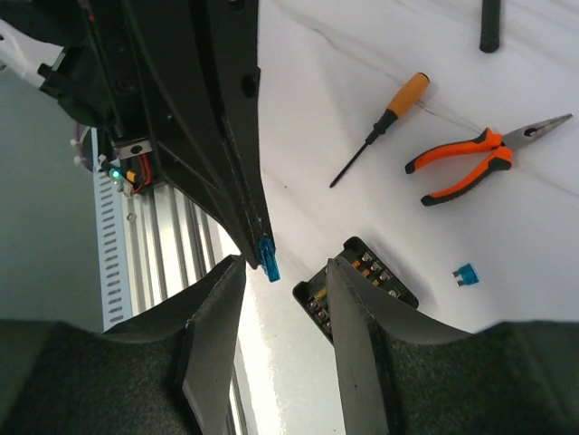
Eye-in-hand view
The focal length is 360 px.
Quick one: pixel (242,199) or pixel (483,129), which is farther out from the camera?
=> pixel (483,129)
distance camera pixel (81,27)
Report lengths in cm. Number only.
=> 22.2
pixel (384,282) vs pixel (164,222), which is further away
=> pixel (164,222)
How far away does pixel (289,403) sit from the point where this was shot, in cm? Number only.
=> 35.4
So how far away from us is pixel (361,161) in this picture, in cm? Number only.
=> 40.7
